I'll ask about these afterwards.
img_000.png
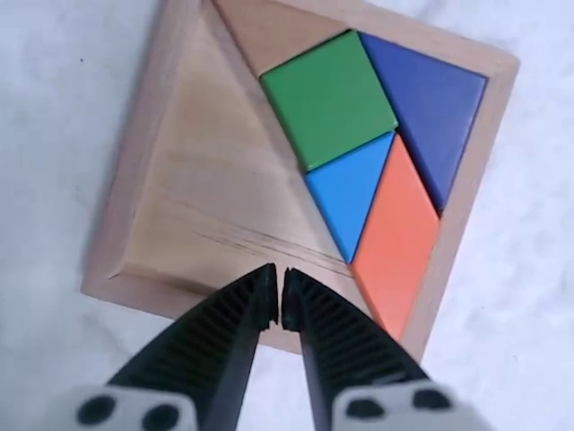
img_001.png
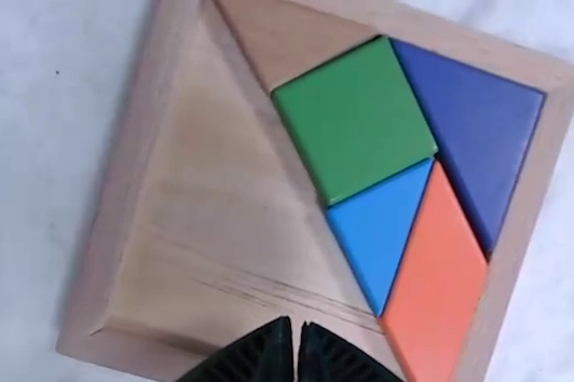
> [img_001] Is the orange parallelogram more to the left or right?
Right
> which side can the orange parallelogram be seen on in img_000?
Right
